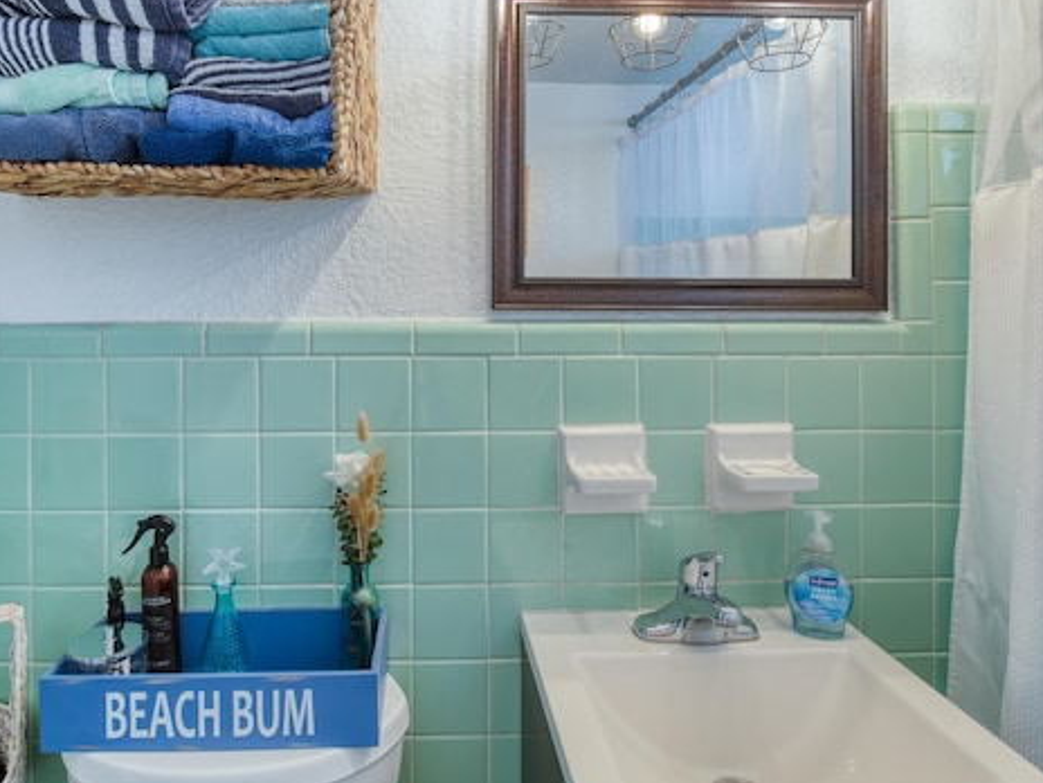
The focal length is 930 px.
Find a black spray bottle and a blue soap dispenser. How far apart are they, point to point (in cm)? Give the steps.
Black spray bottle: at (160, 597), depth: about 120.8 cm
Blue soap dispenser: at (819, 586), depth: about 125.4 cm
Gap in the image plane: about 87.1 cm
Depth gap = 125.4 - 120.8 = 4.6 cm
Distance = sqrt(gap in the image plane^2 + depth gap^2) = sqrt(87.1^2 + 4.6^2) = 87.2 cm
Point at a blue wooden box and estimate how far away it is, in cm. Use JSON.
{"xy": [223, 703], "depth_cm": 109.0}
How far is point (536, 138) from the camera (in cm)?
131.3
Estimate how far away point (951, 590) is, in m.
1.34
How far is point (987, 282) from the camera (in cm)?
127.6
